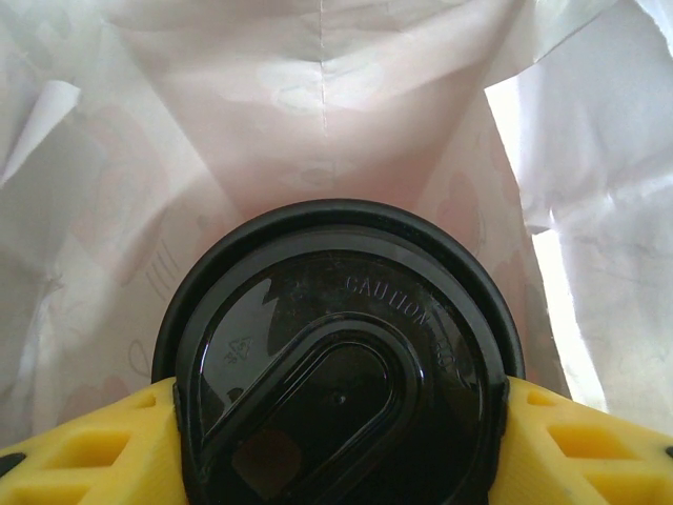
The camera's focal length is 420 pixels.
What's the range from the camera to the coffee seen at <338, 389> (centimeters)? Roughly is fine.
8 centimeters
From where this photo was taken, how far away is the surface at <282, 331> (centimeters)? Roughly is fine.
8 centimeters
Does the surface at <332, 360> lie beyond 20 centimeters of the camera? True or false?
false
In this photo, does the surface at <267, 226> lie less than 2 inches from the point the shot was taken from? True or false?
false
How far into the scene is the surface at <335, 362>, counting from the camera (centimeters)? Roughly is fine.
8 centimeters
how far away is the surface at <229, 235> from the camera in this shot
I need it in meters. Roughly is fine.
0.09 meters
